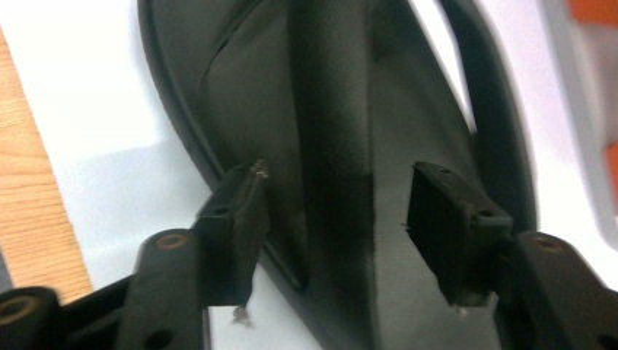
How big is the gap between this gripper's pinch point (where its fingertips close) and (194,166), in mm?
67

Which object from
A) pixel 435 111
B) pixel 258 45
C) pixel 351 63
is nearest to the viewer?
pixel 351 63

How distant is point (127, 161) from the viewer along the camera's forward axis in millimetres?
134

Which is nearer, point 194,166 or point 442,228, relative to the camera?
point 442,228

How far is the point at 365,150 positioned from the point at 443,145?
84mm

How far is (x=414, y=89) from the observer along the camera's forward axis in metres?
0.145

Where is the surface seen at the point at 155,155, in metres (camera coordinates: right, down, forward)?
(-0.067, -0.009, 0.136)

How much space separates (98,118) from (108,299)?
99 millimetres

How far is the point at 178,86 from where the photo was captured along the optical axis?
0.111 meters

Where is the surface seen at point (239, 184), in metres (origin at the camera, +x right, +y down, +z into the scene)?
(-0.019, 0.002, 0.087)

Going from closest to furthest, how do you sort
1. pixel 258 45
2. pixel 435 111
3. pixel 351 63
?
pixel 351 63 → pixel 258 45 → pixel 435 111

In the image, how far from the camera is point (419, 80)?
0.145 metres

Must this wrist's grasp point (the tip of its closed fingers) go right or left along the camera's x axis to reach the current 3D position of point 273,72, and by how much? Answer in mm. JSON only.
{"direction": "left", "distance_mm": 24}

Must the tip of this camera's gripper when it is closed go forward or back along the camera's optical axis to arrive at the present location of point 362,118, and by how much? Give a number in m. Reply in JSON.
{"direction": "back", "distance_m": 0.036}

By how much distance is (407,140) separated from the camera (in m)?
0.144

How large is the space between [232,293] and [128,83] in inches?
4.27

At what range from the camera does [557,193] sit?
17.3 cm

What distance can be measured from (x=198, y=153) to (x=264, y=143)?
0.026 metres

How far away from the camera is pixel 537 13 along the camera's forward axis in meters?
0.172

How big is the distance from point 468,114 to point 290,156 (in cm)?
8.9

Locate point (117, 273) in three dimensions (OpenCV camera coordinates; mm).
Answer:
(-81, 41, 133)

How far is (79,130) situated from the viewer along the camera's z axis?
131 millimetres

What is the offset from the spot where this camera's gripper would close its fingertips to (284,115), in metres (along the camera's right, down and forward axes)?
(-0.019, -0.032, 0.015)

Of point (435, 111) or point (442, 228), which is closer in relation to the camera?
point (442, 228)

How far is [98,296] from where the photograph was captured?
2.40 inches

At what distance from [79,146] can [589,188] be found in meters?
0.259

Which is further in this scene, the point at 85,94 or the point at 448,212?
the point at 85,94
